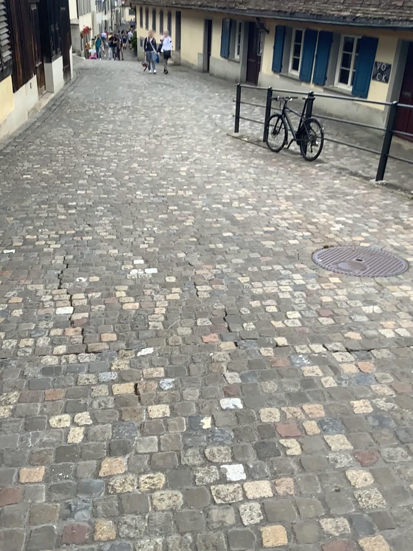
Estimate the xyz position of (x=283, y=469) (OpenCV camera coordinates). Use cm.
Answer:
(29, 72, 199)

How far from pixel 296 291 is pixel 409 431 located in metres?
1.48

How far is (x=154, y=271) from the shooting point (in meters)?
3.84

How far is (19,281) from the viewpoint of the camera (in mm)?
3641

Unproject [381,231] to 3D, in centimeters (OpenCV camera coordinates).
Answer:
(161, -40, 487)

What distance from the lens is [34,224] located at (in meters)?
4.64

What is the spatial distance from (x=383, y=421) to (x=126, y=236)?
2.78 meters

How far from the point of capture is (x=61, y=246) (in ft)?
13.9

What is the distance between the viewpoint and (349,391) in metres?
2.45

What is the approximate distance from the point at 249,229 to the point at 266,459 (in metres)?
2.87

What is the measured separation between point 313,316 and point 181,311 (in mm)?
799

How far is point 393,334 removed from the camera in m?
2.97

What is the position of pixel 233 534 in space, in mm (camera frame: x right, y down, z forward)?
(89, 831, 1720)

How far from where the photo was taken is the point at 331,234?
468 cm

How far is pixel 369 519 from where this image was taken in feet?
5.82

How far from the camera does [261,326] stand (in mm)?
3064
